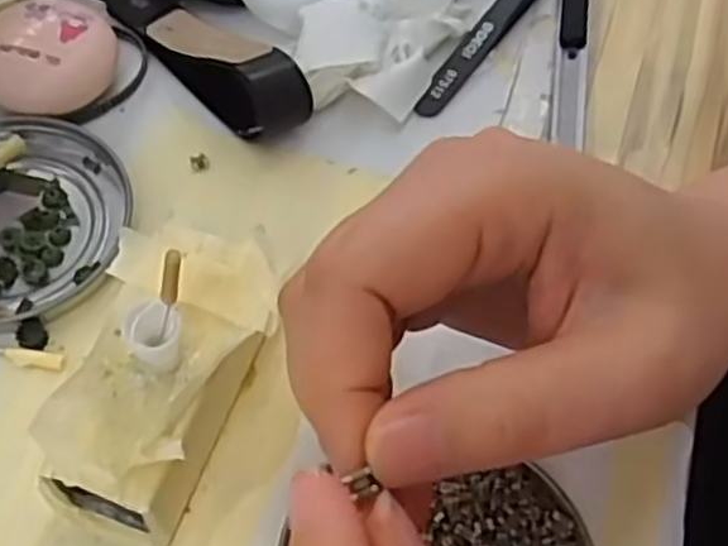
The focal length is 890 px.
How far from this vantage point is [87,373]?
22.5 cm

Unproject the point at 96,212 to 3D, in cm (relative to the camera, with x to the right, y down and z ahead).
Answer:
(-8.8, -2.0, 28.9)

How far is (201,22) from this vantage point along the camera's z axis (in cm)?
32.8

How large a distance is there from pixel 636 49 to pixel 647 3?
24 mm

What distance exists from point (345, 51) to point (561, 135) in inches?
3.12

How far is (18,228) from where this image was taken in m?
0.28

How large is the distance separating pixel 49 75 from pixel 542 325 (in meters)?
0.20

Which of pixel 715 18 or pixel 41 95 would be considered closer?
pixel 41 95

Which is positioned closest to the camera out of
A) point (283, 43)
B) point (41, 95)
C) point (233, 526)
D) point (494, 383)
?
point (494, 383)

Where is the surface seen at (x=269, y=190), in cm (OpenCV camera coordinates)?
(-3.2, -2.8, 30.1)

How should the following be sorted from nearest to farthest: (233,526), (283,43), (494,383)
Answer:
(494,383) < (233,526) < (283,43)

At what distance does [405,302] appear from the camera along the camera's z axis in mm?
170

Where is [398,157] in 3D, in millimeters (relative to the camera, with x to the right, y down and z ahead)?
(12, -39, 307)

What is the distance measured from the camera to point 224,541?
23.5cm

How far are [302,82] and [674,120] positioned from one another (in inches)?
5.07

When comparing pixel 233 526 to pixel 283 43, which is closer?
pixel 233 526

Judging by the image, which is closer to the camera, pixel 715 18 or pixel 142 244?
pixel 142 244

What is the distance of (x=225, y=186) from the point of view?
301mm

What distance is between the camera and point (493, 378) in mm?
168

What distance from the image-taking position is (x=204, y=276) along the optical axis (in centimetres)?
23.9

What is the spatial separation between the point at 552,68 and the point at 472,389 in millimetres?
197

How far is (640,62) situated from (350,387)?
0.706 ft

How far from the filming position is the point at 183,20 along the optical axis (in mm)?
328
